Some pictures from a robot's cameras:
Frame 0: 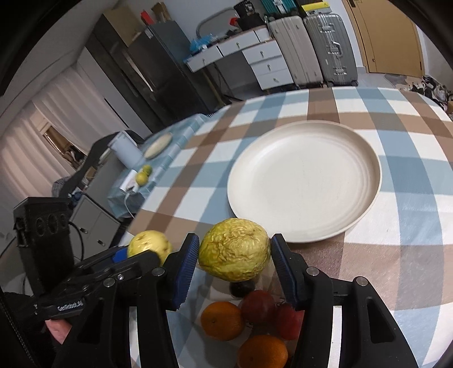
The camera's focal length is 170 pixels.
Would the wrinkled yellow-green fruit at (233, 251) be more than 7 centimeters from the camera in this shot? Yep.
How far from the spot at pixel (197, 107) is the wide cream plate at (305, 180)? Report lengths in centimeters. ~250.5 centimeters.
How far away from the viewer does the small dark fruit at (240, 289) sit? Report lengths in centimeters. ~15.6 centimeters.
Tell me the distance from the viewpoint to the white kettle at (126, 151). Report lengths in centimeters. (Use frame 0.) ~95.9 centimeters.
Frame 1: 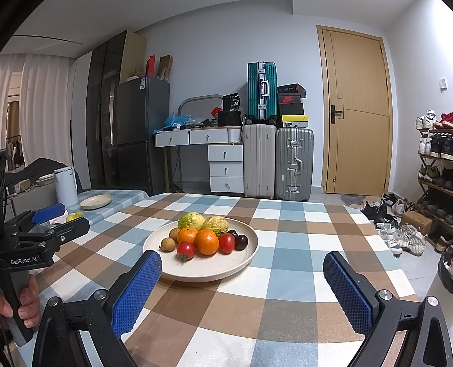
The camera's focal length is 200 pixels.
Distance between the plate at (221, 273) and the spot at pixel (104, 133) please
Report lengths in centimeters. ~331.2 centimeters.
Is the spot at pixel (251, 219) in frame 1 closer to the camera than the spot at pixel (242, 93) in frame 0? Yep.
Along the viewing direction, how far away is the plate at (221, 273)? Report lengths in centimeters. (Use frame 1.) ~24.6 centimeters.
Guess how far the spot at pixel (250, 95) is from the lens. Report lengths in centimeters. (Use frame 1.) ~210.4 centimeters.
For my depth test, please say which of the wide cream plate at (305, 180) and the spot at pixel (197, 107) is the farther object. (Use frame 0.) The spot at pixel (197, 107).
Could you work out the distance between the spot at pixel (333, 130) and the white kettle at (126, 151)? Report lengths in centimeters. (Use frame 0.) ~115.1 centimeters.
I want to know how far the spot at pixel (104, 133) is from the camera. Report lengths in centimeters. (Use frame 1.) ~269.6 centimeters.
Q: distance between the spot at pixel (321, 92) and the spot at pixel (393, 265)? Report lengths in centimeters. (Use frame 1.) ~294.1 centimeters.
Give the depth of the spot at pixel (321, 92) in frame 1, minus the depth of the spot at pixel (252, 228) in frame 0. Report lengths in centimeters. 236.4 centimeters.
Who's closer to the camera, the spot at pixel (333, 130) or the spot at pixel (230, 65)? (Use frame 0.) The spot at pixel (333, 130).
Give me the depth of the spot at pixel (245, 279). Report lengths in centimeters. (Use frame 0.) ~11.4 centimeters.
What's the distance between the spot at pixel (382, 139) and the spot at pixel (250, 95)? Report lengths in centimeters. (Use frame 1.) ~223.7 centimeters.
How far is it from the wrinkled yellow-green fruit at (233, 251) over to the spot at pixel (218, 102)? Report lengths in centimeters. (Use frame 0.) ~272.4 centimeters.
